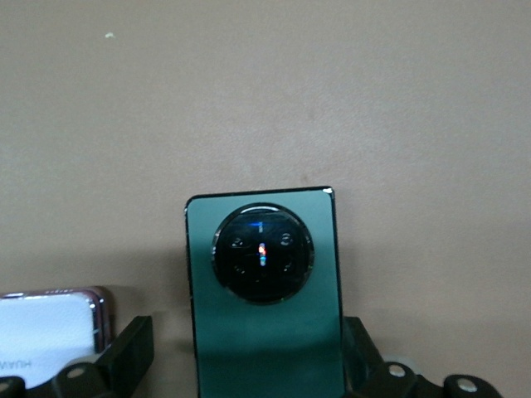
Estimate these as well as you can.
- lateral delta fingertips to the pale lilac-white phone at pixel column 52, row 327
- left: 3.3 inches
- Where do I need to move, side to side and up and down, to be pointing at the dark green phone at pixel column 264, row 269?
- right: 0.3 inches / up: 1.3 inches
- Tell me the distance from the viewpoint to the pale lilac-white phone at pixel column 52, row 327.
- 5.6 inches
